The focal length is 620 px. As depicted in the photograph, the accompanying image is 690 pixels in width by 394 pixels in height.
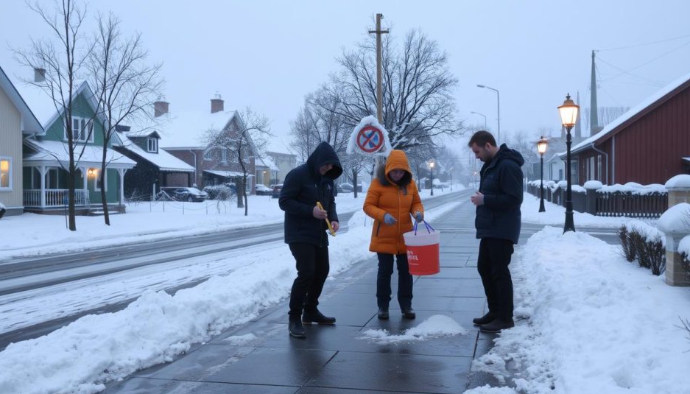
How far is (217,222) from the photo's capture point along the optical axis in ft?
92.4

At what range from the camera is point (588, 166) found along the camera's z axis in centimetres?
3626

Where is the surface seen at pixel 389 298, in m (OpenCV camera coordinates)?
(0.49, 1.14, 6.89)

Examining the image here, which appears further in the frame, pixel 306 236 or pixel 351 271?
pixel 351 271

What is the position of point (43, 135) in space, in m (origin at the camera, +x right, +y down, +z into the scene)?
(-15.77, -3.19, 31.96)

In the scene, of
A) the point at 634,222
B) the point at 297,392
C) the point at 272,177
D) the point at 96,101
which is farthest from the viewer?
the point at 272,177

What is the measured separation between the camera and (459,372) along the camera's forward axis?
5.05 m

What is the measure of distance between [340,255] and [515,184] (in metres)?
6.37

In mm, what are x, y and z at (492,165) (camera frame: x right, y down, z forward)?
(1499, -322, 6289)

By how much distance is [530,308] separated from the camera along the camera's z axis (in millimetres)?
7035

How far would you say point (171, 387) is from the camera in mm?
4762

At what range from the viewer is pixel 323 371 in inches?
202

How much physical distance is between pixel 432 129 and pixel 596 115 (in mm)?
16689

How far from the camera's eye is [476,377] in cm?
492

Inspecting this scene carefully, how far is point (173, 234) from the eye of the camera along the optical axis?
22239 mm

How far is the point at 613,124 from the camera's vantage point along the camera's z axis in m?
31.7

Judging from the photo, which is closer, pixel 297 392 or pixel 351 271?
pixel 297 392

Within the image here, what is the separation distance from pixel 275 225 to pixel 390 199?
20.7m

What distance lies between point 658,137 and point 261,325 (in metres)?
26.3

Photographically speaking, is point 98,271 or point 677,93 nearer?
point 98,271

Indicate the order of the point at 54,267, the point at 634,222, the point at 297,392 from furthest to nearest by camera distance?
the point at 54,267 → the point at 634,222 → the point at 297,392

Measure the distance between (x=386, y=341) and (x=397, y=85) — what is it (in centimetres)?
4047

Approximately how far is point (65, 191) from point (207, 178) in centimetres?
2717
